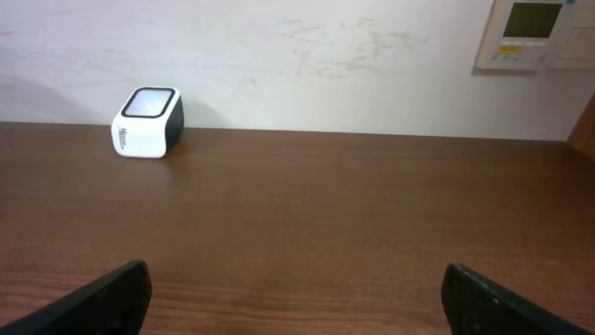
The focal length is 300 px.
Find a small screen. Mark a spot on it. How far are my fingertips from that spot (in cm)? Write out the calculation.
Where the fingertips would meet: at (294, 277), depth ≈ 9.5 cm
Small screen: at (534, 33), depth ≈ 53.3 cm
Forward = object depth - fingertip depth = 53.3 - 9.5 = 43.8 cm
Right of the fingertips ≈ 42.7 cm
Down from the fingertips ≈ -27.1 cm
Straight-line distance = √(forward² + right² + down²) = √(43.8² + 42.7² + (-27.1)²) = 66.9 cm
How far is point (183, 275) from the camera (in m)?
0.300
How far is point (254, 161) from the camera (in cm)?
51.1
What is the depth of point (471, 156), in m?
0.554
